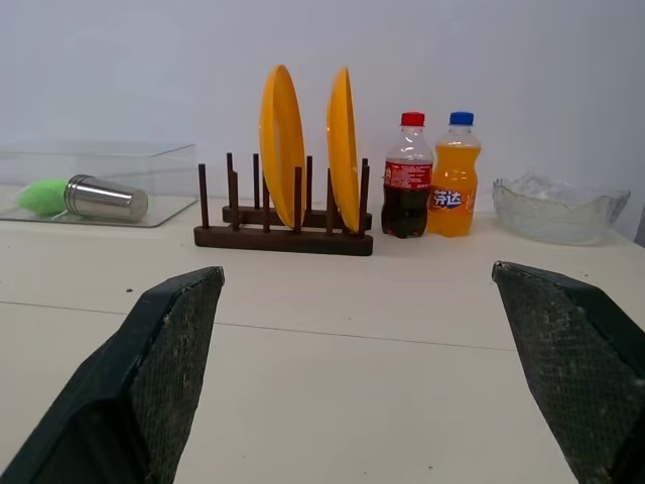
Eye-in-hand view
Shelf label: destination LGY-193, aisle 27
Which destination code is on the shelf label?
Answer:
LGY-193
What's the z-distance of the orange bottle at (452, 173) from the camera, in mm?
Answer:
The depth is 489 mm.
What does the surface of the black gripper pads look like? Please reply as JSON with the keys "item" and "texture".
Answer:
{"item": "gripper pads", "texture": "rough, fine-grained mesh-like"}
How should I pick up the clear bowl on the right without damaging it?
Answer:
Grip it gently and keep it level, since it may be breakable and seems to have something inside.
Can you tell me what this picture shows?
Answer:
A gripper's view of a pale tabletop with two yellow-orange plates in a dark rack, two soft drink bottles, a clear bowl, and a clear tray holding a metal cup and something green.
